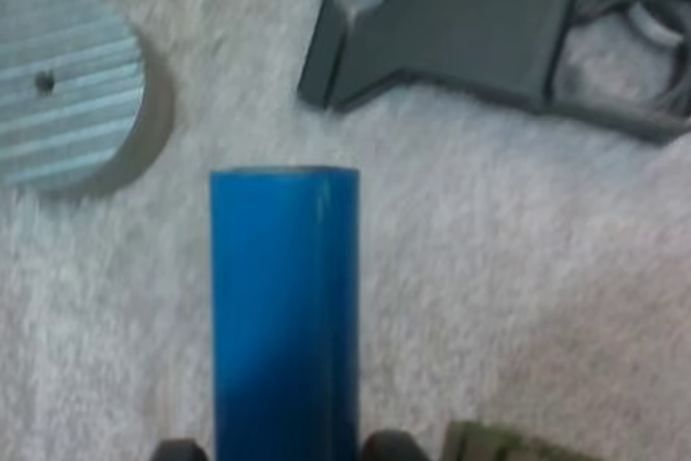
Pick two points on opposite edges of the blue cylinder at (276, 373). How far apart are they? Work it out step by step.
True span ≈ 1.4 cm
Opposite edges: (215, 373), (358, 373)
Span in pixels = 358 - 215 = 143 px
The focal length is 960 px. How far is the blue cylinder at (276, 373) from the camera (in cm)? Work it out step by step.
Depth = focal length * true span / span in pixels = 960 * 1.4 / 143 = 9.4 cm
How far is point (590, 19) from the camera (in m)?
0.229
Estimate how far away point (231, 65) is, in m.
0.249
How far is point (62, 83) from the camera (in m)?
0.226
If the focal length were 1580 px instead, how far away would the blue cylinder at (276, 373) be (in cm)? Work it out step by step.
Depth = focal length * true span / span in pixels = 1580 * 1.4 / 143 = 15.5 cm
